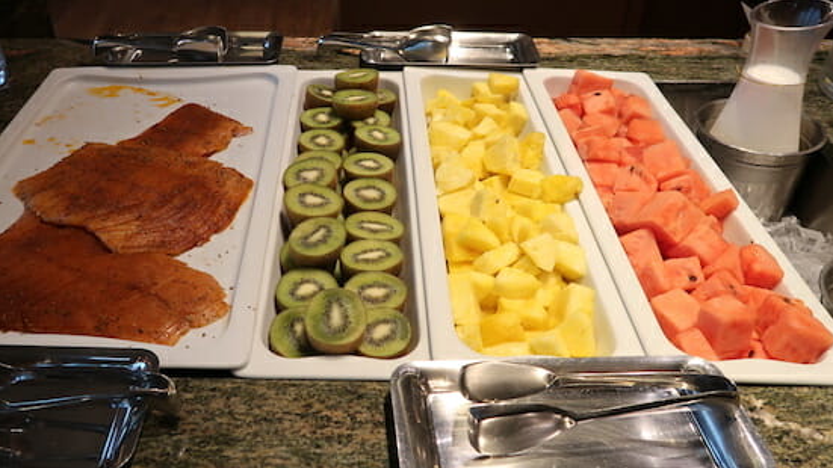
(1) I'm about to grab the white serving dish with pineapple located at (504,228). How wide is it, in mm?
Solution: 159 millimeters
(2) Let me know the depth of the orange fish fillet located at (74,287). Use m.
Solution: 0.780 meters
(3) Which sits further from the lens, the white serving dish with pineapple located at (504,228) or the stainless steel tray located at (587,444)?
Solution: the white serving dish with pineapple
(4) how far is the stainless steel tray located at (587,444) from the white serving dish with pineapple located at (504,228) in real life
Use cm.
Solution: 25.7 centimeters
